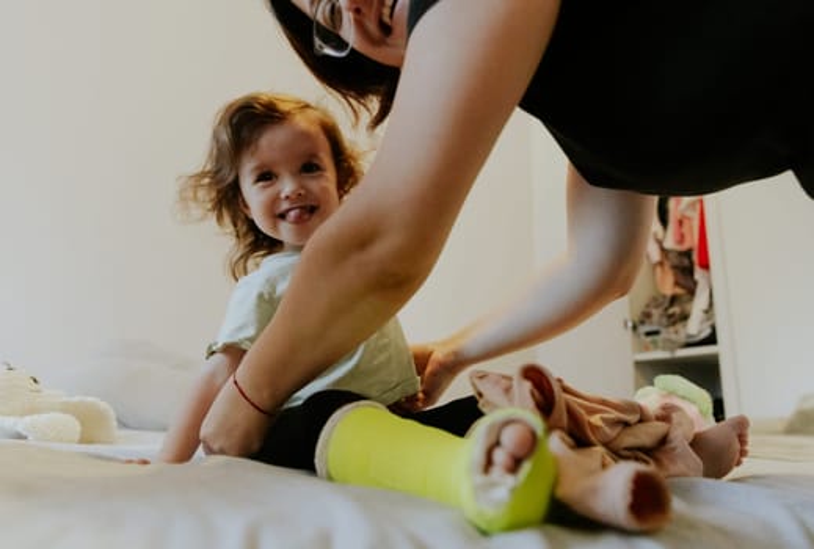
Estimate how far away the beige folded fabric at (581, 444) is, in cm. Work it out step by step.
Opposite edges: (470, 375), (702, 425)
Actual size ≈ 16.4 cm
Size in the image = √((702 − 470)² + (425 − 375)²) = 237 px
Focal length ≈ 730 px
Depth = focal length × actual size ÷ size in the image = 730 × 16.4 ÷ 237 = 50.5 cm
